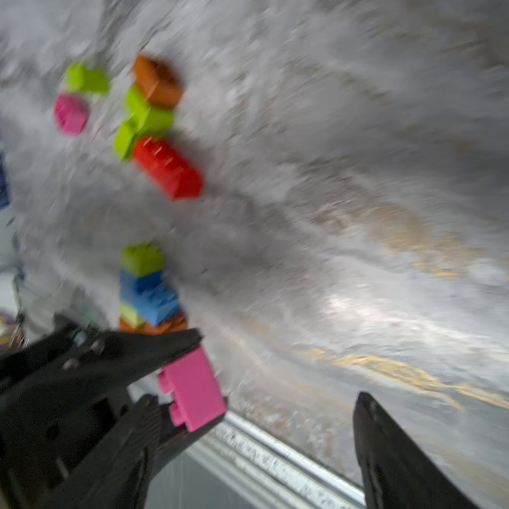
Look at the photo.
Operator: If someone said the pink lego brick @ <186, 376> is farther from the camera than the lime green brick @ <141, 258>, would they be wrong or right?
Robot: wrong
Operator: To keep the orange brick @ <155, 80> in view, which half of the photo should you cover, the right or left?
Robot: right
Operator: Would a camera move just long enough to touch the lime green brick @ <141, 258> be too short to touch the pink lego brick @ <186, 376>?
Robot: no
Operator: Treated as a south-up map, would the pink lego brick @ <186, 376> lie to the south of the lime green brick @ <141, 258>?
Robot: no
